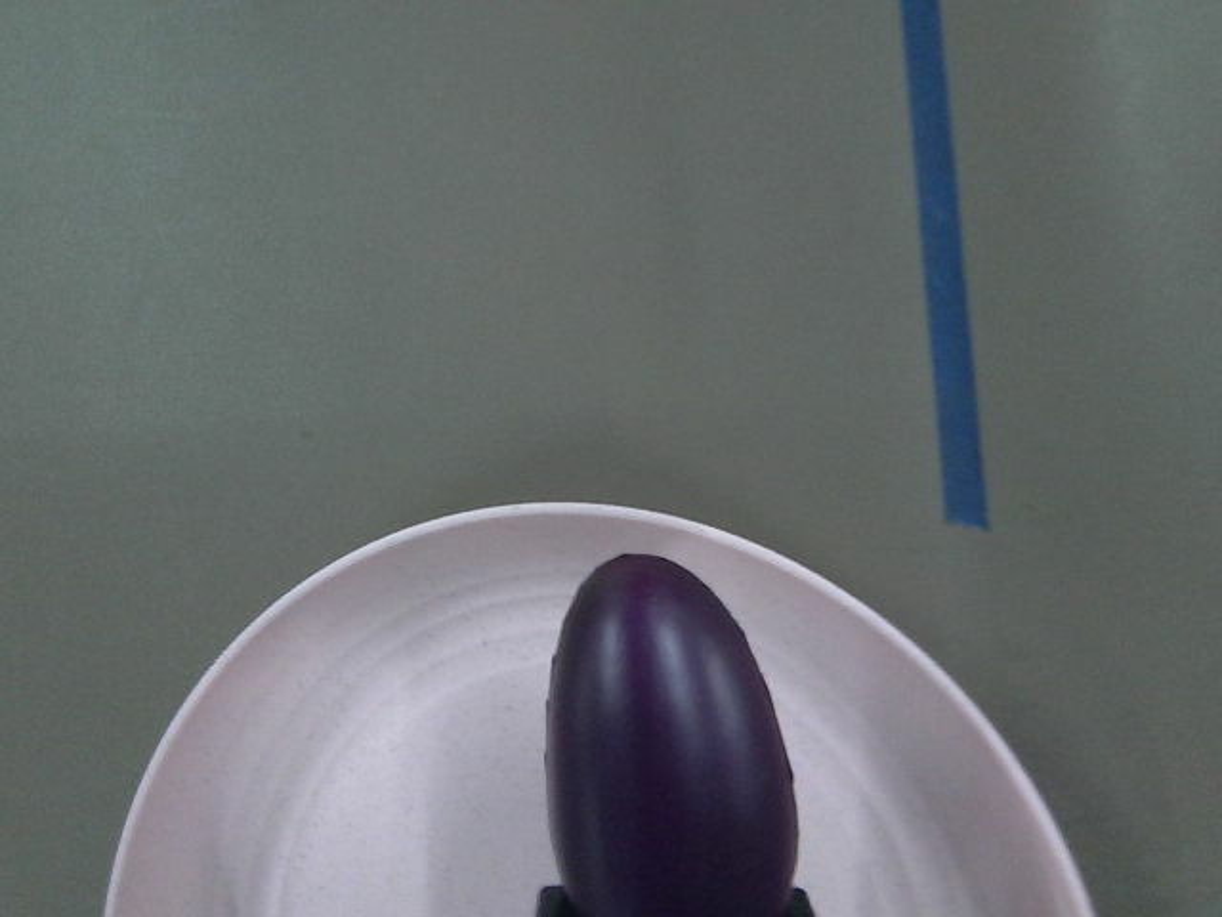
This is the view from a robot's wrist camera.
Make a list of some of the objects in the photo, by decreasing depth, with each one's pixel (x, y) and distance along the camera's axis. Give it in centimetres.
- white plate: [371, 744], 23.3 cm
- blue tape strip: [965, 499], 22.5 cm

